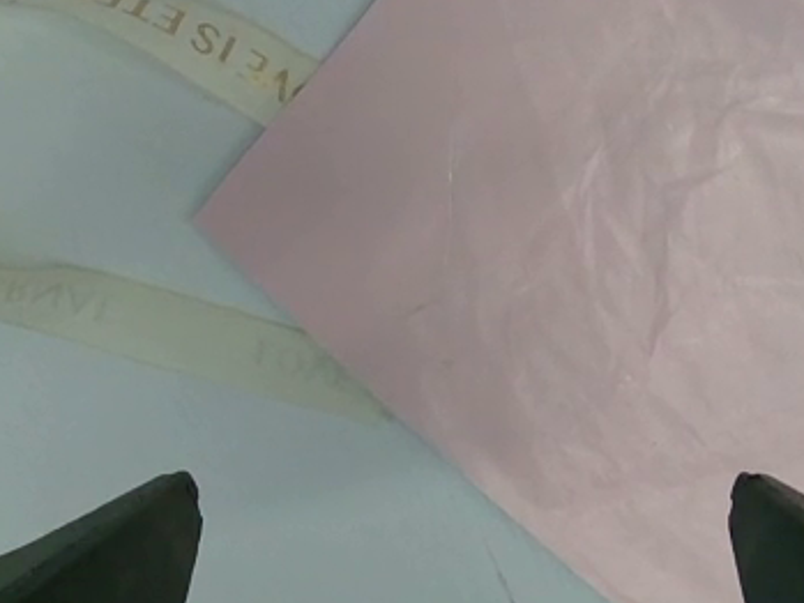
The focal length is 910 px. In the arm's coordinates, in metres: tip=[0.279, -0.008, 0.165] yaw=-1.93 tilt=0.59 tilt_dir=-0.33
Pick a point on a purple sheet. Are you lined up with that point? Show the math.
Purple sheet: at (770, 146)
Going straight down, the gripper lands at: (476, 311)
Gap right in the picture ≈ 0.088 m
Gap up in the picture ≈ 0.051 m
Picture right, in the arm's axes = (cos(yaw), sin(yaw)) = (cos(-1.93), sin(-1.93)) = (-0.352, -0.936)
Picture up, in the arm's axes = (-sin(yaw), cos(yaw)) = (0.936, -0.352)
Move = gap right × picture right + gap up × picture up = 0.088 × (-0.352, -0.936) + 0.051 × (0.936, -0.352) = (0.017, -0.100) m
Goal = tip + move = (0.279, -0.008) + (0.017, -0.100) = (0.296, -0.108) m
Distance to move = √(0.017² + (-0.100)²) = 0.101 m
Lined up (within 0.02 m)? 0.101 ≥ 0.02, so no
